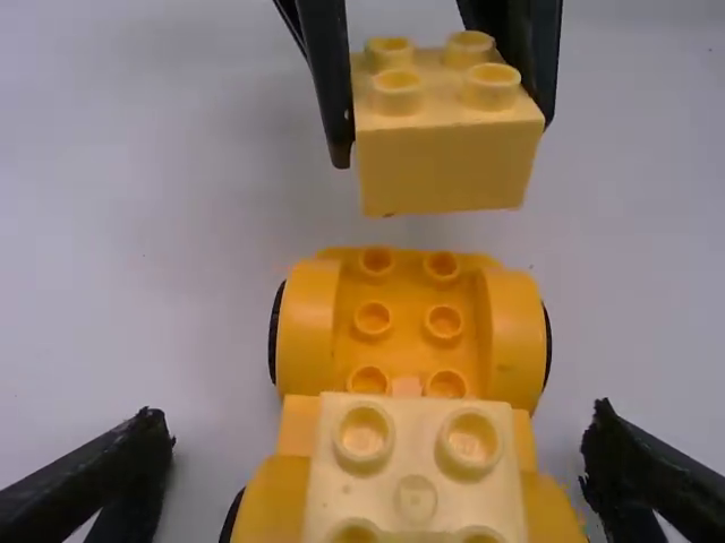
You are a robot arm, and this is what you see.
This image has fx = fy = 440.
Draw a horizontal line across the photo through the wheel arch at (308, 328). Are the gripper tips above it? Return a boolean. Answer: False.
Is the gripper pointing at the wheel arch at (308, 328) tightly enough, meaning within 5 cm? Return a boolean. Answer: True
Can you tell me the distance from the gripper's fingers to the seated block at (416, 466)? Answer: Roughly 29 mm.
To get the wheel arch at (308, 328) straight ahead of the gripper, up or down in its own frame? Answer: Up.
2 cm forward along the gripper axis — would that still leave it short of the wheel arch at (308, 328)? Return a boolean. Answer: False
